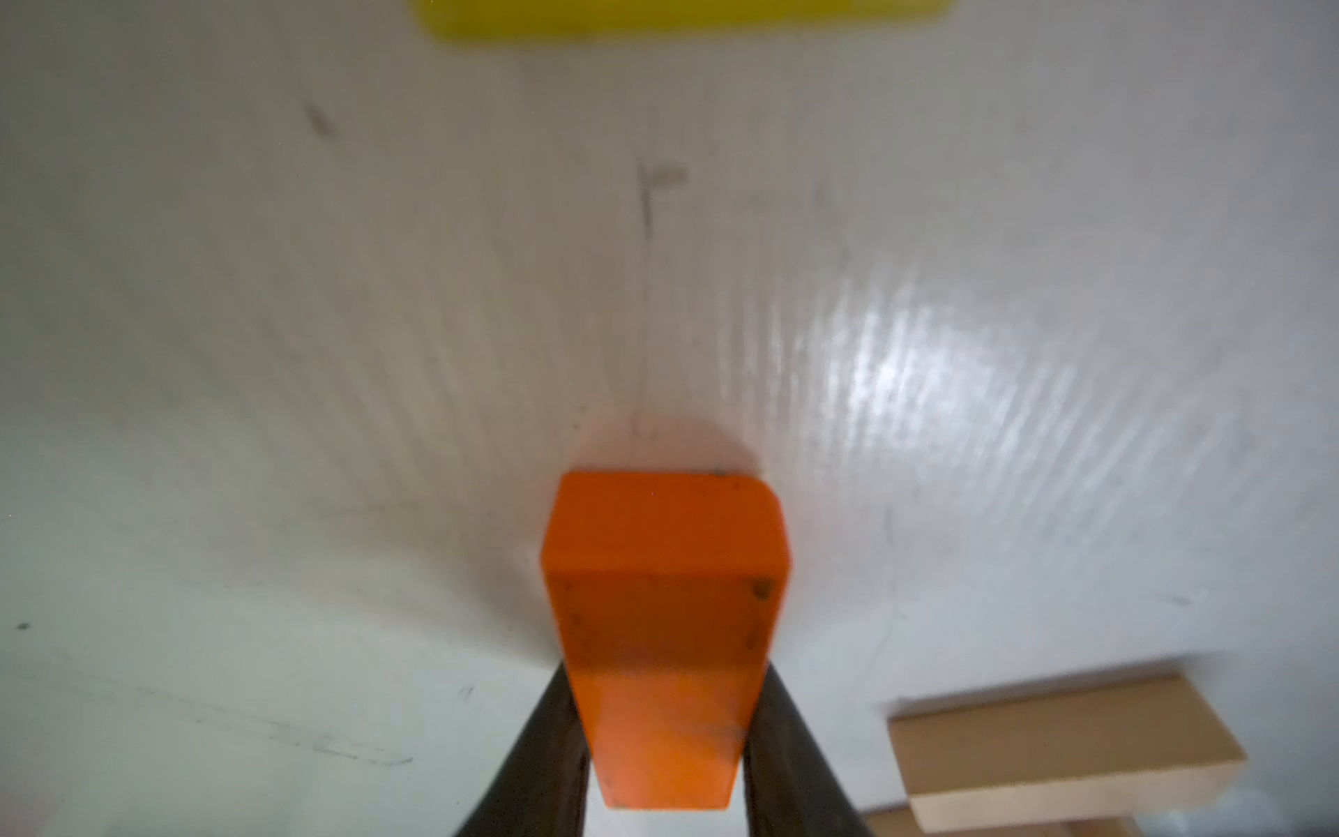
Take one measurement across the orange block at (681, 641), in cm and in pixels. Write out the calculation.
Actual size ≈ 2.7 cm
Edge pixels: (561, 639), (769, 643)
Apparent size = √((769 − 561)² + (643 − 639)²) = 208 px
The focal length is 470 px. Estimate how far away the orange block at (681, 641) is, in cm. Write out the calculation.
Depth = focal length × actual size / apparent size = 470 × 2.7 / 208 = 6.1 cm
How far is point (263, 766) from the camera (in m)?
0.14
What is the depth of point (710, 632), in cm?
6.0
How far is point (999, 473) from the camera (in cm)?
6.1
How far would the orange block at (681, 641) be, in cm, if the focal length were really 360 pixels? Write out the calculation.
Depth = focal length × actual size / apparent size = 360 × 2.7 / 208 = 4.7 cm
